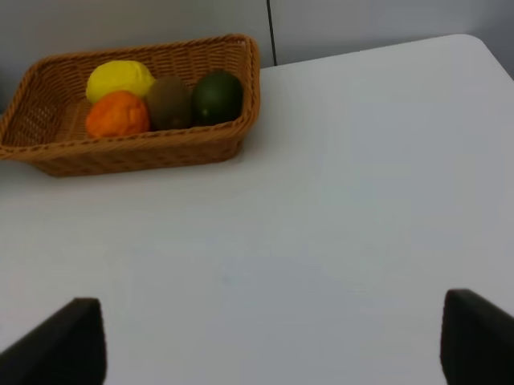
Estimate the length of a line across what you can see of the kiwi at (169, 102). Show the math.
Actual span ≈ 4.7 cm
Opposite edges: (147, 104), (190, 101)
Span in pixels = sqrt((190 - 147)^2 + (104 - 101)^2) = 43 px
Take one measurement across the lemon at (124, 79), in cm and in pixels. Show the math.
Actual span ≈ 7.7 cm
Opposite edges: (87, 83), (153, 76)
Span in pixels = sqrt((153 - 87)^2 + (83 - 76)^2) = 66 px
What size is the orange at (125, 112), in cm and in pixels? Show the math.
Actual span ≈ 6.4 cm
Opposite edges: (87, 117), (147, 110)
Span in pixels = sqrt((147 - 87)^2 + (117 - 110)^2) = 60 px
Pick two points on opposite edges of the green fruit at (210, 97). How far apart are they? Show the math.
Actual span ≈ 5.6 cm
Opposite edges: (192, 97), (242, 97)
Span in pixels = 242 - 192 = 50 px
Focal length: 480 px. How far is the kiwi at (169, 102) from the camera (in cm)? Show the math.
Depth = focal length * actual span / span in pixels = 480 * 4.7 / 43 = 52.5 cm
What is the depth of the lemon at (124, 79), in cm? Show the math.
Depth = focal length * actual span / span in pixels = 480 * 7.7 / 66 = 56.0 cm
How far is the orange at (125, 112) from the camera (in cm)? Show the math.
Depth = focal length * actual span / span in pixels = 480 * 6.4 / 60 = 51.2 cm
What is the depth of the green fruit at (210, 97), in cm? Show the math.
Depth = focal length * actual span / span in pixels = 480 * 5.6 / 50 = 53.8 cm
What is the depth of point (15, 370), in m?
0.085
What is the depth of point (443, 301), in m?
0.400
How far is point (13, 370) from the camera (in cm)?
8.5
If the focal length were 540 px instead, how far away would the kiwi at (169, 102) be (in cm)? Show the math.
Depth = focal length * actual span / span in pixels = 540 * 4.7 / 43 = 59.0 cm
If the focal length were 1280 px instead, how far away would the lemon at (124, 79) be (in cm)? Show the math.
Depth = focal length * actual span / span in pixels = 1280 * 7.7 / 66 = 149.3 cm
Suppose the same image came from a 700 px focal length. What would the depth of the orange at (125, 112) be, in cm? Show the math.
Depth = focal length * actual span / span in pixels = 700 * 6.4 / 60 = 74.7 cm
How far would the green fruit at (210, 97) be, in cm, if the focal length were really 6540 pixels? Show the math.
Depth = focal length * actual span / span in pixels = 6540 * 5.6 / 50 = 732.5 cm
